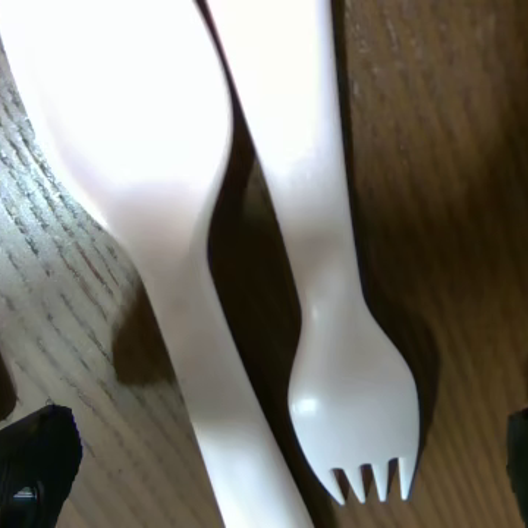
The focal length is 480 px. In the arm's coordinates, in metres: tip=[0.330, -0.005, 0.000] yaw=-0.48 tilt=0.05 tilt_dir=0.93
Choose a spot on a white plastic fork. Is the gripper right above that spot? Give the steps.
White plastic fork: at (352, 389)
Spot straight below the gripper: (282, 411)
Error right in the image ≈ 0.015 m
Error up in the image ≈ 0.007 m
Image right, in the arm's axes = (cos(yaw), sin(yaw)) = (cos(-0.48), sin(-0.48)) = (0.887, -0.462)
Image up, in the arm's axes = (-sin(yaw), cos(yaw)) = (0.462, 0.887)
Move = error right × image right + error up × image up = 0.015 × (0.887, -0.462) + 0.007 × (0.462, 0.887) = (0.017, -0.001) m
Target = tip + move = (0.330, -0.005) + (0.017, -0.001) = (0.347, -0.006) m
Distance to move = √(0.017² + (-0.001)²) = 0.017 m
Lined up (within 0.02 m)? 0.017 < 0.02, so yes
